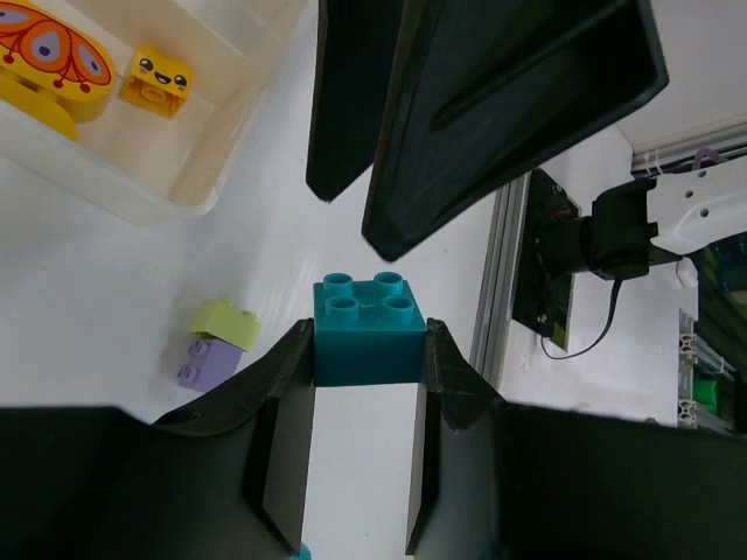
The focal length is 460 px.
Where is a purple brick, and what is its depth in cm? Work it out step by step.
Position in the image: (214, 358)
Opposite edges: (199, 391), (219, 341)
Size in the image = sqrt((219 - 199)^2 + (391 - 341)^2) = 54 px
Actual size ≈ 3.0 cm
Distance from the camera = focal length * actual size / size in the image = 460 * 3.0 / 54 = 25.6 cm
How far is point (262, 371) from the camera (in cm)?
10.2
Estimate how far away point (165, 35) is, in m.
0.260
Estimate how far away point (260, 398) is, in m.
0.083
